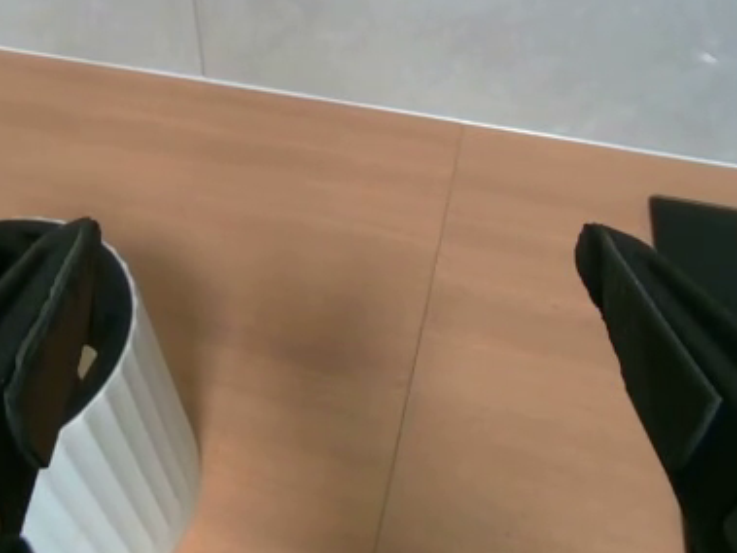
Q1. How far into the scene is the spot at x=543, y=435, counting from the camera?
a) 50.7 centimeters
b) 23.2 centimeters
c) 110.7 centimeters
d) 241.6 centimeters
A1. a) 50.7 centimeters

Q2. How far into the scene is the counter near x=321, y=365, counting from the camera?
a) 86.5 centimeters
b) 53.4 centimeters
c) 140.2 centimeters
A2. b) 53.4 centimeters

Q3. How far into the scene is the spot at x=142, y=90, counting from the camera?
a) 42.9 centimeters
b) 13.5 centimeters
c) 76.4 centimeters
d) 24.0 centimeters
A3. c) 76.4 centimeters

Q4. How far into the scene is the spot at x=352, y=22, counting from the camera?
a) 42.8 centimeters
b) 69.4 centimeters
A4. b) 69.4 centimeters

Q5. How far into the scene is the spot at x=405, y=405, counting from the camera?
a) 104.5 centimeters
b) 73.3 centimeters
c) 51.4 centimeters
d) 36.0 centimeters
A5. c) 51.4 centimeters

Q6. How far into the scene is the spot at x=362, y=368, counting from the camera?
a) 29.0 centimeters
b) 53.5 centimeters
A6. b) 53.5 centimeters

